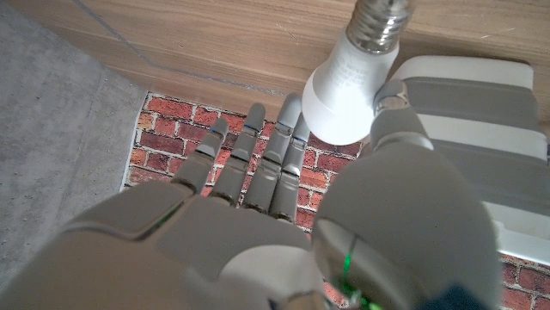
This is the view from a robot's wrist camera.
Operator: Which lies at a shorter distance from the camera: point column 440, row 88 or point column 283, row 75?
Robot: point column 440, row 88
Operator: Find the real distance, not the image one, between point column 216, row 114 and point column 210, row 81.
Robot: 25.8 cm
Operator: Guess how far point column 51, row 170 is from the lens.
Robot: 53.4 cm
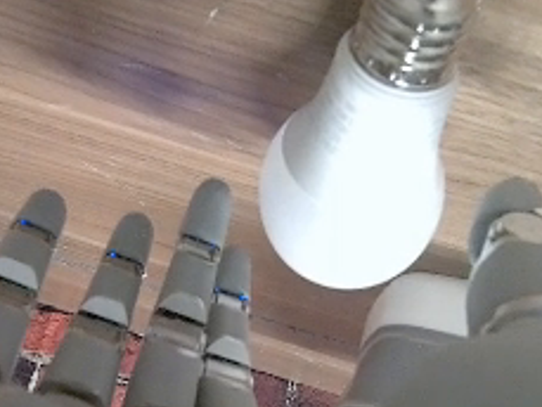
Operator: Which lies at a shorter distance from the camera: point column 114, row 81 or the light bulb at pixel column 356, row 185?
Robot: the light bulb at pixel column 356, row 185
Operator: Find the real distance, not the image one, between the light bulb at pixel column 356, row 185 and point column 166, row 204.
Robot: 17.9 cm
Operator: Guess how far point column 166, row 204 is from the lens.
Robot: 30.8 cm
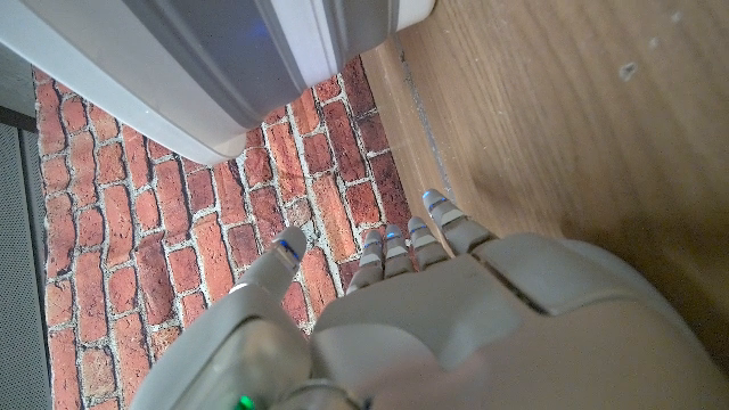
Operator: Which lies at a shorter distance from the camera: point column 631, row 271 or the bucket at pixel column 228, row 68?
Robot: point column 631, row 271
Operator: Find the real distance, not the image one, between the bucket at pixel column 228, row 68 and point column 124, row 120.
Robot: 5.8 cm
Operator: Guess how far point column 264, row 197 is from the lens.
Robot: 56.9 cm
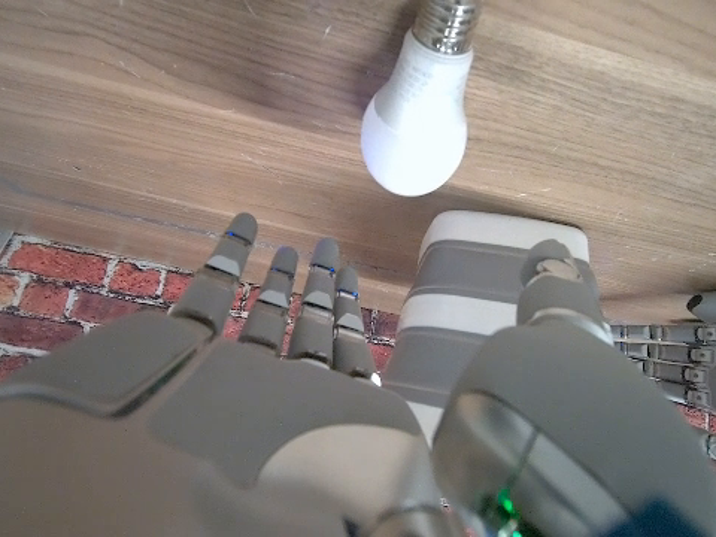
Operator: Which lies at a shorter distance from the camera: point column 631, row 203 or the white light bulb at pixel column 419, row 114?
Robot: the white light bulb at pixel column 419, row 114
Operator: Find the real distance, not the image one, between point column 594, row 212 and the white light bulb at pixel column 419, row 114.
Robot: 20.5 cm
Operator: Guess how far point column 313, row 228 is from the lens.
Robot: 40.9 cm
